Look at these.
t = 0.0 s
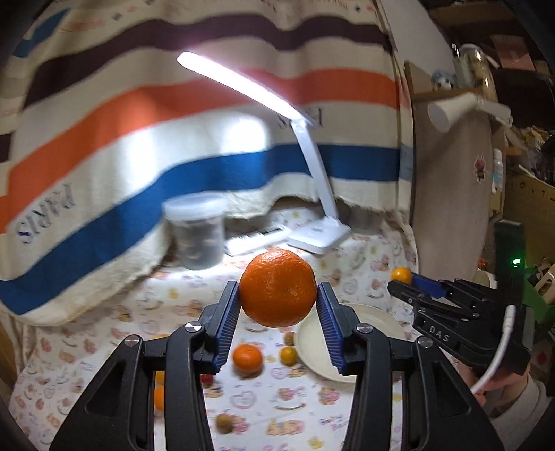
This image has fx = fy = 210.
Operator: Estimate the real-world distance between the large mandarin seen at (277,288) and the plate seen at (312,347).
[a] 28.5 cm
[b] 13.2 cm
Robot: a
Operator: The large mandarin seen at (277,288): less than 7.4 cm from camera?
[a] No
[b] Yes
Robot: a
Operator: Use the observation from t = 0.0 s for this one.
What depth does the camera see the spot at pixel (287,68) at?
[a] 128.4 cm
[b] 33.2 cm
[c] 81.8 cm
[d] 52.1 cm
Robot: b
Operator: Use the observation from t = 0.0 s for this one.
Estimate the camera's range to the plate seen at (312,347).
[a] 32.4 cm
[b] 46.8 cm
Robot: a
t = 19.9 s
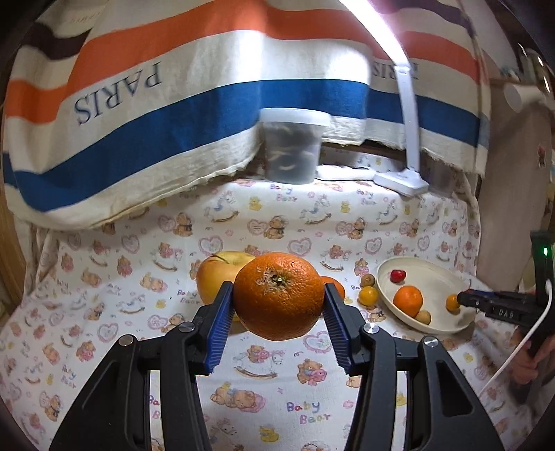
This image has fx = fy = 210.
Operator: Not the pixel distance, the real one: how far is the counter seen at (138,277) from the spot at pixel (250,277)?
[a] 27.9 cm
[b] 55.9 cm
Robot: a
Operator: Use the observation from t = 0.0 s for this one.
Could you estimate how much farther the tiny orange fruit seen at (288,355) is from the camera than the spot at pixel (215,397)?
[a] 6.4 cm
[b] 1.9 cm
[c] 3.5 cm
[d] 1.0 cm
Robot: a
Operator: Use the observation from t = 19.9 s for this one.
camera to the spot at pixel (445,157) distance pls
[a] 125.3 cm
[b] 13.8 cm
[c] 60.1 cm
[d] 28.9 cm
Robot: d
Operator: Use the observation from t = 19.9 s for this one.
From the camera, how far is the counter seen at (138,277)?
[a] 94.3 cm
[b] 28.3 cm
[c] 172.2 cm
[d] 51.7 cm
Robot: b
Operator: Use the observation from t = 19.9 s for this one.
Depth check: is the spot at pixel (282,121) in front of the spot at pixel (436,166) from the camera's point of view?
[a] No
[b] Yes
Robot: b
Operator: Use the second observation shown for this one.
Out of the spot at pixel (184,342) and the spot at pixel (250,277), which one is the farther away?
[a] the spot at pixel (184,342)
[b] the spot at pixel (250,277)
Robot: b
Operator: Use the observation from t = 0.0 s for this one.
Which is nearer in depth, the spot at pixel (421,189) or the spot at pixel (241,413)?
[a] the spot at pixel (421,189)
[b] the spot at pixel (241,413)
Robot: b
